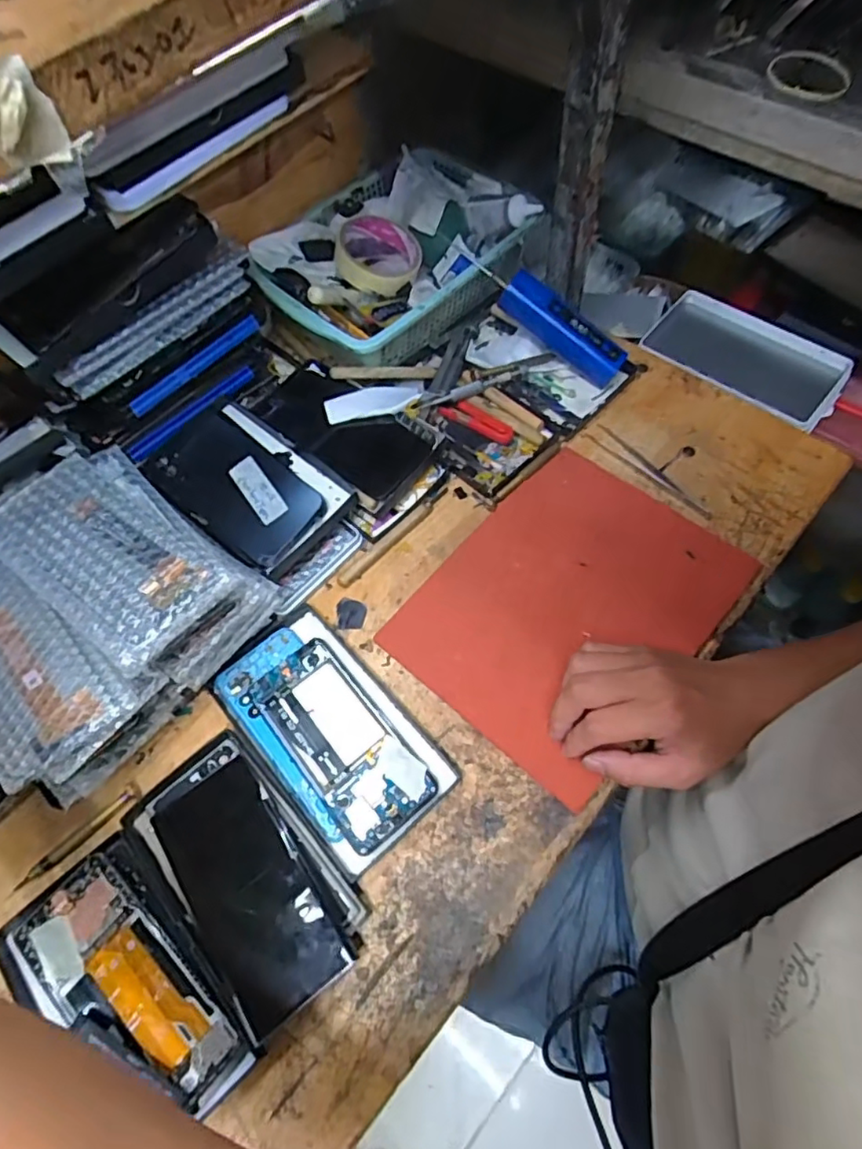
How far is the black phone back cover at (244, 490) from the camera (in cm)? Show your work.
Endpoints: (173, 436), (297, 542)
Real size: about 14.3 cm
Size in the image = sqrt((297 - 173)^2 + (542 - 436)^2) = 163 px
Focal length: about 610 px
Distance = focal length * real size / size in the image = 610 * 14.3 / 163 = 53.5 cm
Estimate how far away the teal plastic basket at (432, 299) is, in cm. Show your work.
Endpoints: (302, 339), (529, 195)
Real size: about 28.0 cm
Size in the image = sqrt((529 - 302)^2 + (339 - 195)^2) = 269 px
Distance = focal length * real size / size in the image = 610 * 28.0 / 269 = 63.5 cm
